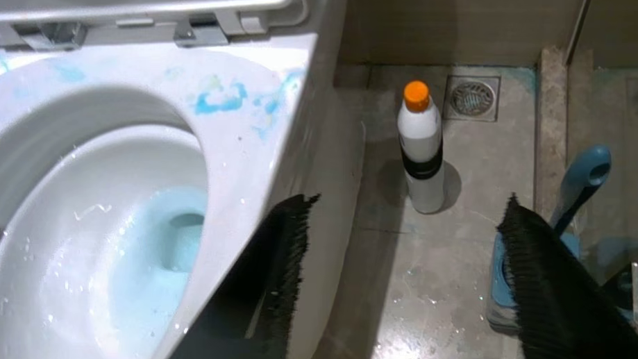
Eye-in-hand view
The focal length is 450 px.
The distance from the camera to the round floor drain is 91.0cm.
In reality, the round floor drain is 8.4cm wide.
